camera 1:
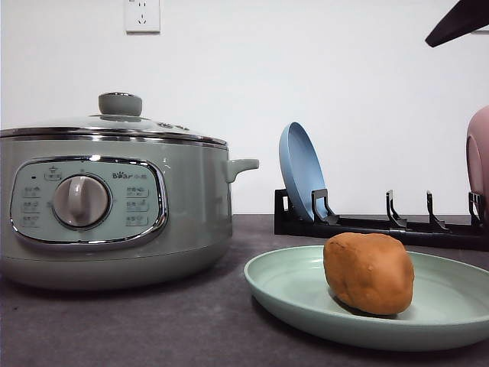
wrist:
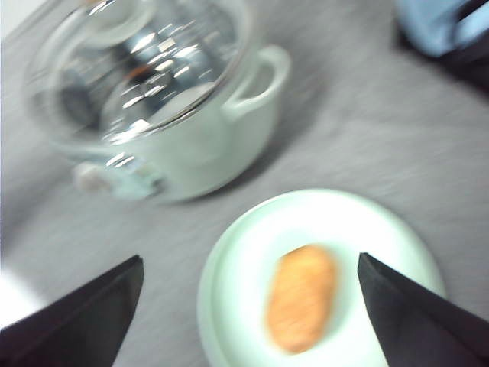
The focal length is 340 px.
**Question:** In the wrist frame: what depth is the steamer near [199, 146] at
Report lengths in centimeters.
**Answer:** 31.7 cm

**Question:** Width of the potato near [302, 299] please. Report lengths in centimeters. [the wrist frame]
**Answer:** 5.0 cm

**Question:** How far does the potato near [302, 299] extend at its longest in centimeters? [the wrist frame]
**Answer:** 8.7 cm

